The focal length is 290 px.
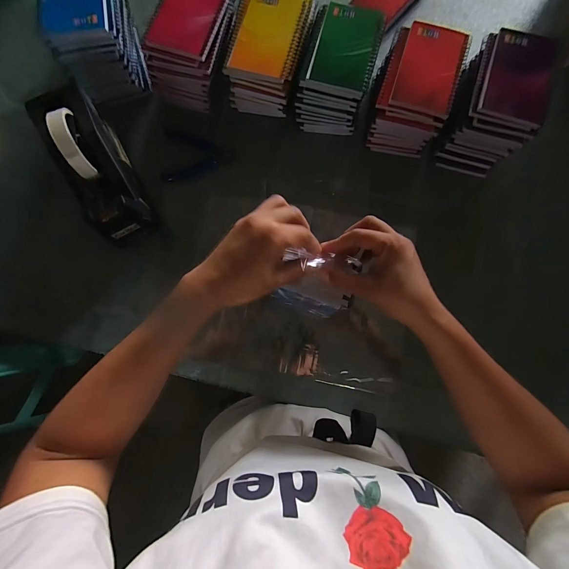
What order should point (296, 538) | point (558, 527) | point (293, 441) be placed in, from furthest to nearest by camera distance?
point (293, 441)
point (558, 527)
point (296, 538)

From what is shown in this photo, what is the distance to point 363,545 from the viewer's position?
0.19m

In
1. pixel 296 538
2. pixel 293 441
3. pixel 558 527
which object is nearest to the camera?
pixel 296 538

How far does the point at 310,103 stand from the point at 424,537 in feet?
1.65

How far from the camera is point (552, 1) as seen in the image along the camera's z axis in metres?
0.52

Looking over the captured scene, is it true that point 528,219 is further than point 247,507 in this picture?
Yes

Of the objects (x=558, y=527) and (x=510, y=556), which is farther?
(x=558, y=527)

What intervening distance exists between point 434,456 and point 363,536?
0.790 ft

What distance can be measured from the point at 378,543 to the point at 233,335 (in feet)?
0.95

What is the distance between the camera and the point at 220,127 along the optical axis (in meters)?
0.46

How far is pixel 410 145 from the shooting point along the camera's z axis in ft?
1.47

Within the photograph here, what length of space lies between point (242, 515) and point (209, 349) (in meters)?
0.25

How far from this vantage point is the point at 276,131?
46.5cm

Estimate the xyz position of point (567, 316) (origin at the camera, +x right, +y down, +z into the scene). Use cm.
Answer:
(42.5, 4.8, 43.2)

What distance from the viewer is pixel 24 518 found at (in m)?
0.19

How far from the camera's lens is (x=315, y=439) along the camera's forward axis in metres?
0.33

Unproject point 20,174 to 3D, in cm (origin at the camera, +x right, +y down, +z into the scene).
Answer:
(-43.2, -18.0, 47.1)

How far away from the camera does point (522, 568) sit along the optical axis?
0.17 m

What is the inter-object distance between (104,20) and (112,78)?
0.269 feet

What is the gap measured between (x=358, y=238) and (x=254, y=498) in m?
0.23

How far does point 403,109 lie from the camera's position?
1.294 ft

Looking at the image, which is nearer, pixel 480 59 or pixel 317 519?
pixel 317 519

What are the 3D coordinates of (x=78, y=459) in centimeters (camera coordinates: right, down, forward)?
(-17.3, 14.8, 24.2)
